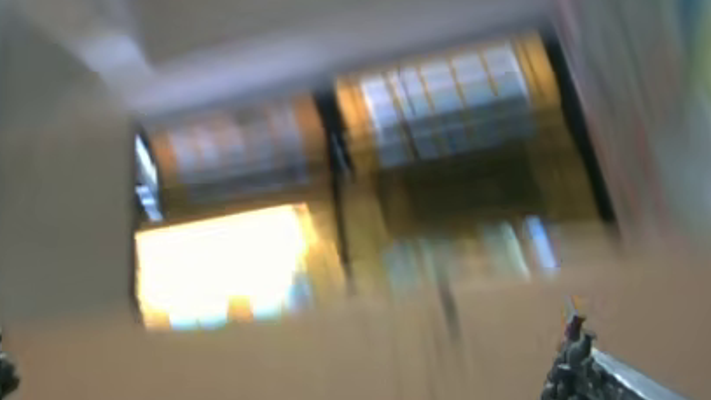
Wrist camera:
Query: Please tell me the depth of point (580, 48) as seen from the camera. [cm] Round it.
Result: 232 cm
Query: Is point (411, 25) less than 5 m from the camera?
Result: Yes
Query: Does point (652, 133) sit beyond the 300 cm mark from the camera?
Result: No
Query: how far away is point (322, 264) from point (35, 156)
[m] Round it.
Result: 1.93 m
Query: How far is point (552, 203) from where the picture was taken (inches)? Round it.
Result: 107 in
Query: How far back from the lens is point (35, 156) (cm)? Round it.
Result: 327 cm
